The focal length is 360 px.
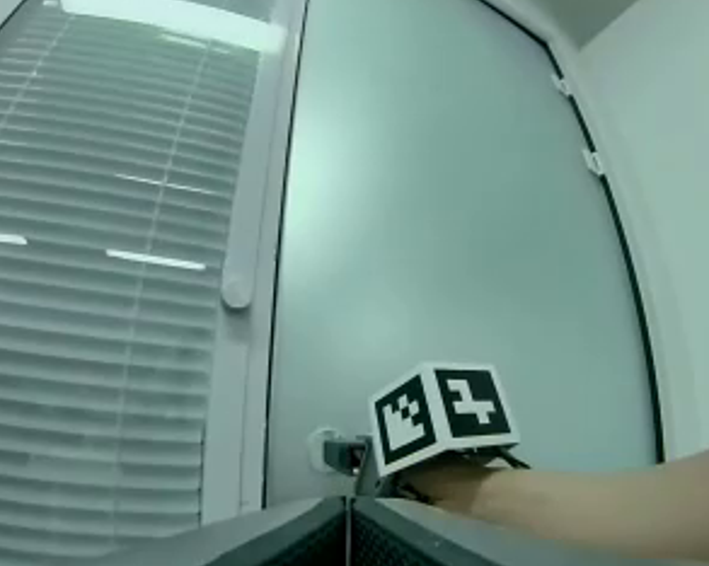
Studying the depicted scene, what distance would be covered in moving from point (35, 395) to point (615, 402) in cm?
88.0

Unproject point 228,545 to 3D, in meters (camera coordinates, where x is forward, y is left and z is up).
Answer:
(0.068, 0.029, -0.059)

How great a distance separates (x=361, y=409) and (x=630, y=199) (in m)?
1.00

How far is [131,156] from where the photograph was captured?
14.28 inches

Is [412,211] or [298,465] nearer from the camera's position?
[298,465]

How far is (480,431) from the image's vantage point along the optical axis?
0.740ft

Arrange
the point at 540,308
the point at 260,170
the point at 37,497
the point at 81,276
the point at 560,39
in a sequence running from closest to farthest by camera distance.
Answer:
the point at 37,497
the point at 81,276
the point at 260,170
the point at 540,308
the point at 560,39

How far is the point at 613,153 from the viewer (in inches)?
37.49

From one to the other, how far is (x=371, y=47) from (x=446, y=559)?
74.5cm

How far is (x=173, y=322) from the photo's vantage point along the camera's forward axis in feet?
1.07

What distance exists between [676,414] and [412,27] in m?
1.06

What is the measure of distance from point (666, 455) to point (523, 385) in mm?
501

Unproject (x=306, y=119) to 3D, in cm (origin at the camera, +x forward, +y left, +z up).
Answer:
(49.3, 6.6, 23.0)

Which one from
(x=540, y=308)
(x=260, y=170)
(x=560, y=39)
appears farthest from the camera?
(x=560, y=39)

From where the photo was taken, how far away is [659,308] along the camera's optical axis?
76.9 centimetres

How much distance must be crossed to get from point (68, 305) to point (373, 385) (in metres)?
0.33

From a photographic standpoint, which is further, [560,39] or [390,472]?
[560,39]

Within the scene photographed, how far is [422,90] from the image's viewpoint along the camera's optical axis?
0.64 meters

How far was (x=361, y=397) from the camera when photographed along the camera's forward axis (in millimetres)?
389

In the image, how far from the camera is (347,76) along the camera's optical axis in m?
0.56

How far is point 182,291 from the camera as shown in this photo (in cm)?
33.9

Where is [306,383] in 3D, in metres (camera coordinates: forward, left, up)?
(0.369, 0.051, -0.105)
